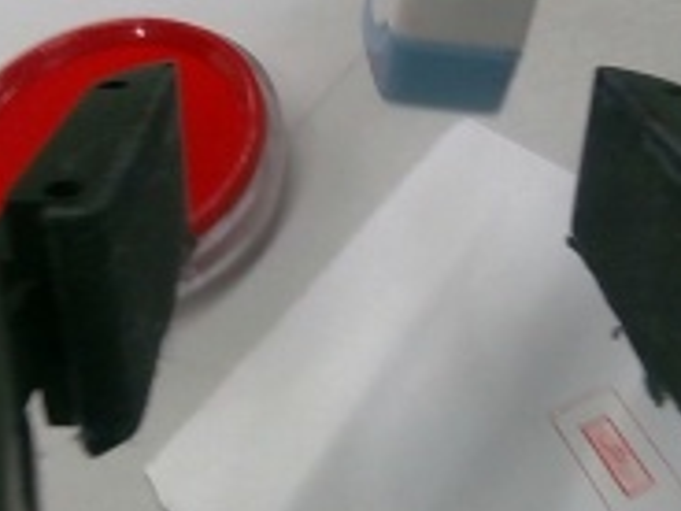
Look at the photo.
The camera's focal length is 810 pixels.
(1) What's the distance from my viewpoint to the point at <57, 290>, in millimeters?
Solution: Estimated at 78 mm.
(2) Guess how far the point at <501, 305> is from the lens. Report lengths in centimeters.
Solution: Close to 16.2 cm.
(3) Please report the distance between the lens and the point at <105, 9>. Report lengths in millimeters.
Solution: Roughly 226 mm from the viewpoint.
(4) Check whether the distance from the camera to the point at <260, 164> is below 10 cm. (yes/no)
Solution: No.
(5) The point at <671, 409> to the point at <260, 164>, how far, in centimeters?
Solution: The distance is about 9.4 cm.
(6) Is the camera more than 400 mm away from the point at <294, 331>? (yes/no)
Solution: No.
